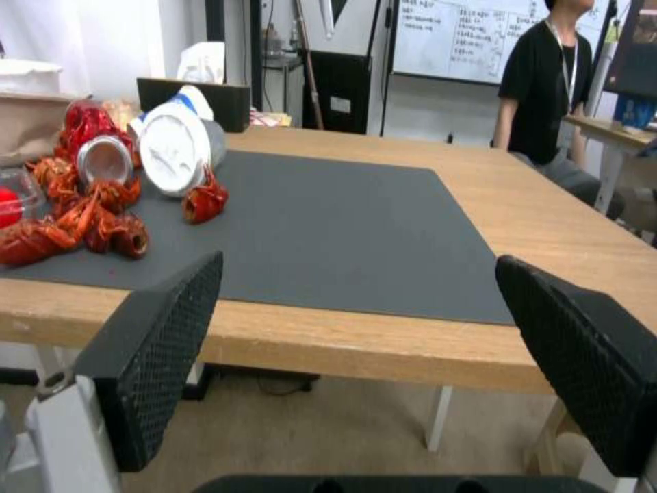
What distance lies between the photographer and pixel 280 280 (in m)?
0.30

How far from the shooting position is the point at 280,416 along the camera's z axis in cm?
112.5

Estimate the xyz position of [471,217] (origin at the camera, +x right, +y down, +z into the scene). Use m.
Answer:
(0.195, -0.032, 0.449)

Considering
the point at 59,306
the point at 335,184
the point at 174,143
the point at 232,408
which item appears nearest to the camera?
the point at 59,306

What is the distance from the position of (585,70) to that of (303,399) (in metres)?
1.72

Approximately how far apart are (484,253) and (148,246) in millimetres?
357

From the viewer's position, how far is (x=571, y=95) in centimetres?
155.5

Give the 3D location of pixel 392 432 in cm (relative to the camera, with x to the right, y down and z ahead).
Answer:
(21.5, 46.6, 111.7)

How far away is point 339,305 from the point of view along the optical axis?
0.28 meters

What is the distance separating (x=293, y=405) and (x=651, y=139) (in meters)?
1.34

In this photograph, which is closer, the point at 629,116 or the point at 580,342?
the point at 580,342

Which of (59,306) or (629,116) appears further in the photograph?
(629,116)

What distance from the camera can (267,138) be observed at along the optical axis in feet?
2.44

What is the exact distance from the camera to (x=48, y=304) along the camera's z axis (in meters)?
0.26

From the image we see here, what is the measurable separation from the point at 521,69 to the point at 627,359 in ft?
5.95

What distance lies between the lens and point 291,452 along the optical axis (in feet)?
3.38

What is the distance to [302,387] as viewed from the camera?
1.22 m

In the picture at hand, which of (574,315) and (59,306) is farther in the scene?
(59,306)

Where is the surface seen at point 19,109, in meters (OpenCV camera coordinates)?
(-0.393, -0.133, 0.418)

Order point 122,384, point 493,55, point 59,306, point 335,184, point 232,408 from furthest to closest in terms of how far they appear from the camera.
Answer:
point 493,55 > point 232,408 > point 335,184 > point 59,306 > point 122,384

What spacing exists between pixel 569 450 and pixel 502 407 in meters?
0.24

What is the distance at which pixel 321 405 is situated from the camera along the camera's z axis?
1173 millimetres

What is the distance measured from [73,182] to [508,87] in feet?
5.75
